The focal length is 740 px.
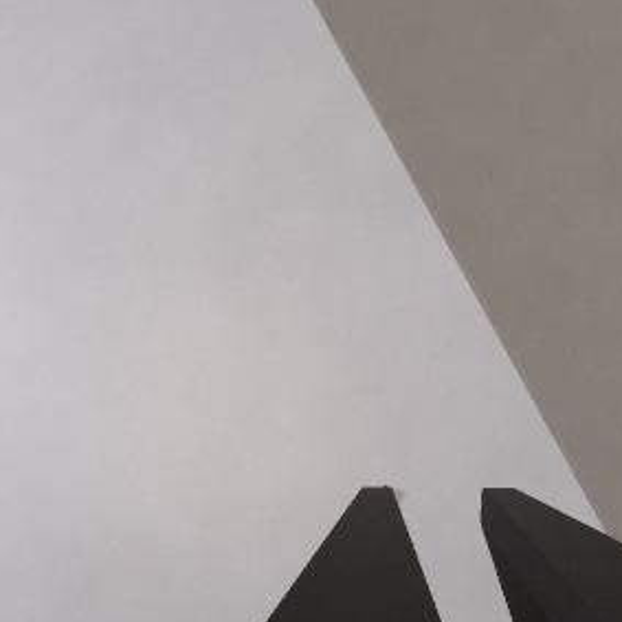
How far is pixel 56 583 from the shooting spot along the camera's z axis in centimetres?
23.2

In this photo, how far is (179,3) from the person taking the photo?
291 millimetres

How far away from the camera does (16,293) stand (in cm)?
26.7

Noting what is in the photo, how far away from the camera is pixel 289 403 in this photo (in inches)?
9.31

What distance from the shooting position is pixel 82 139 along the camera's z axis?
11.06 inches

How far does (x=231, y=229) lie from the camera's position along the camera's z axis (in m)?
0.259

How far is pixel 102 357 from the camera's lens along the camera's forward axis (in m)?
0.253

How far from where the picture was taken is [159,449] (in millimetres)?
240
